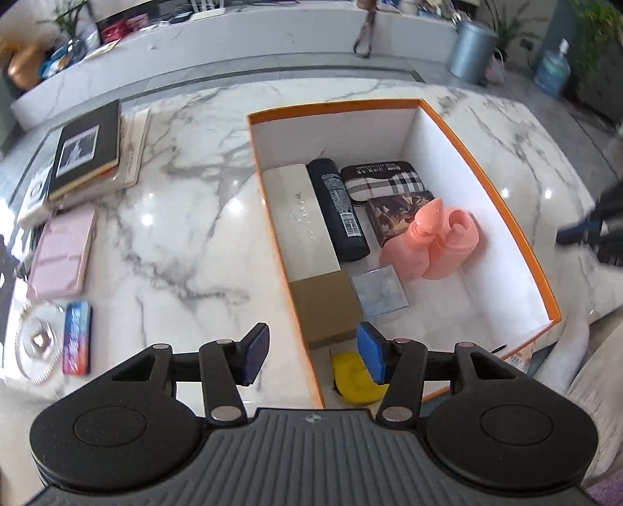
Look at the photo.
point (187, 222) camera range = 348 millimeters
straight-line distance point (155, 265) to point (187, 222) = 69 millimeters
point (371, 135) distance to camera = 340 millimeters
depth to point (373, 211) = 330 millimeters
